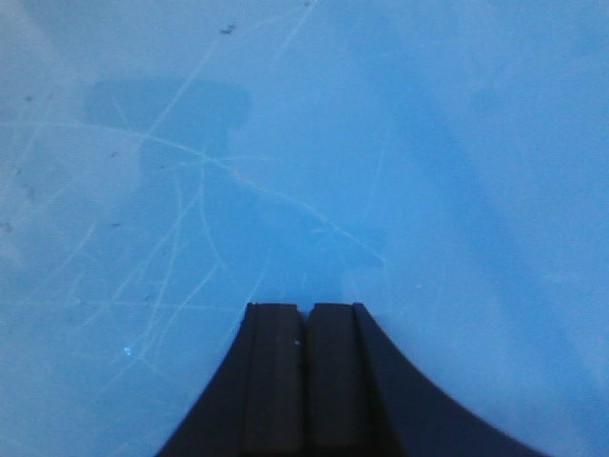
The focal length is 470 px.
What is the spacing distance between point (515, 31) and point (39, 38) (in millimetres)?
119

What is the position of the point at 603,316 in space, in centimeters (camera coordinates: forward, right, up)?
(13.6, 8.6, -2.9)

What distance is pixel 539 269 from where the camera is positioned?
124mm

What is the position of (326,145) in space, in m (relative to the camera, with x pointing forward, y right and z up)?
(0.121, 0.006, 0.018)

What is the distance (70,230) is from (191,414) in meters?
0.07

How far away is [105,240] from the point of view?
4.76 inches

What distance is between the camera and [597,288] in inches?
4.88

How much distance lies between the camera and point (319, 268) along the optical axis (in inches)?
4.74

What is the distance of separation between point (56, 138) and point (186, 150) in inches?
1.27

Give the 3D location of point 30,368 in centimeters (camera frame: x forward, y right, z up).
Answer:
(12.1, -7.0, -4.0)

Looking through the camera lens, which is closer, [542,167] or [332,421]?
[332,421]

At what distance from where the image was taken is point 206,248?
0.12 metres

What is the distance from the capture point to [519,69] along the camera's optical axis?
0.12 m

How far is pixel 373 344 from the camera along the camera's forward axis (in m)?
0.10

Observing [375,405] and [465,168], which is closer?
[375,405]

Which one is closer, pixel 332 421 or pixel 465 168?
pixel 332 421

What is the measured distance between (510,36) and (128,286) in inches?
4.57

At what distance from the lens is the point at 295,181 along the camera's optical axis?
0.396 ft

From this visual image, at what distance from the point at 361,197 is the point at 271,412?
0.197 feet

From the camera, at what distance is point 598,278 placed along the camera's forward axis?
0.406 ft

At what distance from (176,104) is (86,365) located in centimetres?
7.1
